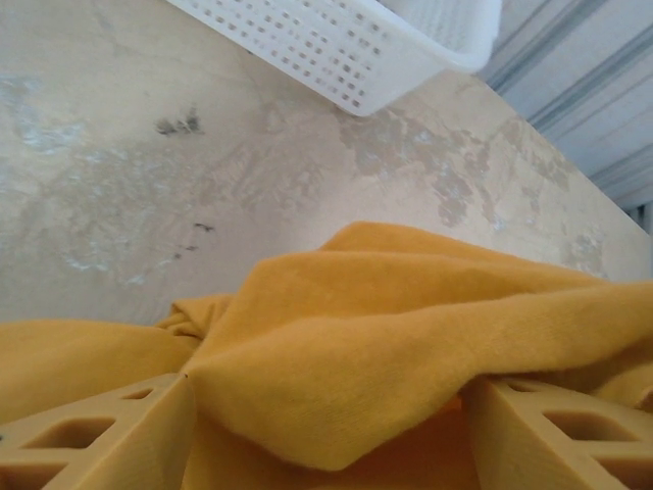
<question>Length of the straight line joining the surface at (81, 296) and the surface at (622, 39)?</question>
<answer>55.5 centimetres.</answer>
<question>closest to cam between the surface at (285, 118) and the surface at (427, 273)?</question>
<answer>The surface at (427, 273).</answer>
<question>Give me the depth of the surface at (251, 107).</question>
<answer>29.3 centimetres.</answer>
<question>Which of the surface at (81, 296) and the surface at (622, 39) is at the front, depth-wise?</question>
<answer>The surface at (81, 296).</answer>
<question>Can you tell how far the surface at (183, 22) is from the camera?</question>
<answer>29.6 centimetres.</answer>
